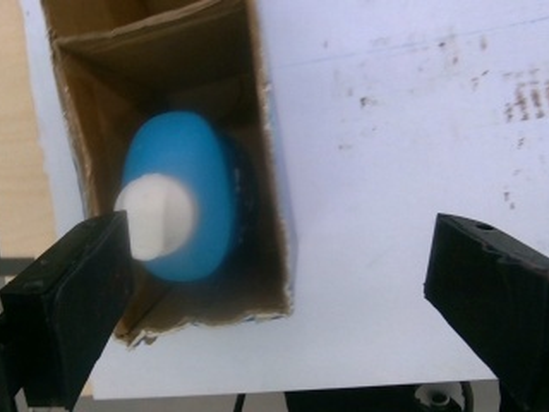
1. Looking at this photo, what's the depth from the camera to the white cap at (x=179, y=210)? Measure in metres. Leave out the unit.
0.158
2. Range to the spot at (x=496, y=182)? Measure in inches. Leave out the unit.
13.1
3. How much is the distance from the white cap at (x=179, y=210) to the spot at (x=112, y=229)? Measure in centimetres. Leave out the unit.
7.3
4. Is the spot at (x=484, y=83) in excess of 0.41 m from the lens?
No
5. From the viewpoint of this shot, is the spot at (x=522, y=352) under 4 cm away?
No
